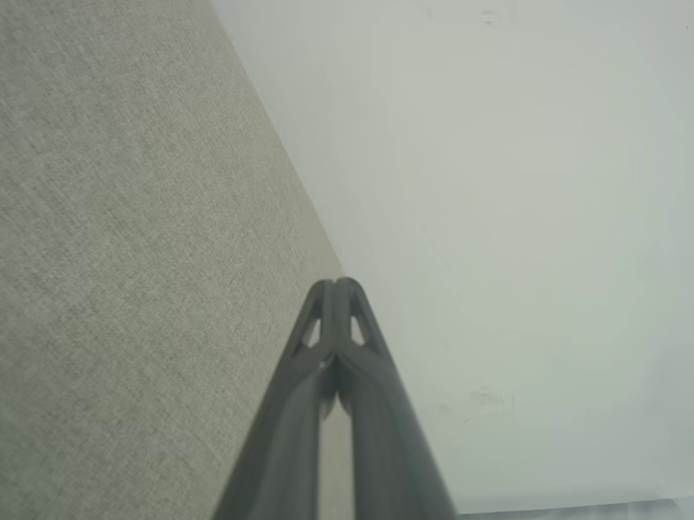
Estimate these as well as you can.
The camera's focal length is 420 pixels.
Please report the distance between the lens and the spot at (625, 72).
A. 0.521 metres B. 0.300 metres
A.
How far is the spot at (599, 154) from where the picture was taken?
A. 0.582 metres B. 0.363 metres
A.
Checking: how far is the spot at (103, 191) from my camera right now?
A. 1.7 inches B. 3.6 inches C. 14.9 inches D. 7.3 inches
D.
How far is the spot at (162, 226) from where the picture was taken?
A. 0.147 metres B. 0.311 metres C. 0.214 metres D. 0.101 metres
C.
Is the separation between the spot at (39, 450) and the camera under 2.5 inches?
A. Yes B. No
B.
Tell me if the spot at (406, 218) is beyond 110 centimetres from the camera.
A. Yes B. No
B.
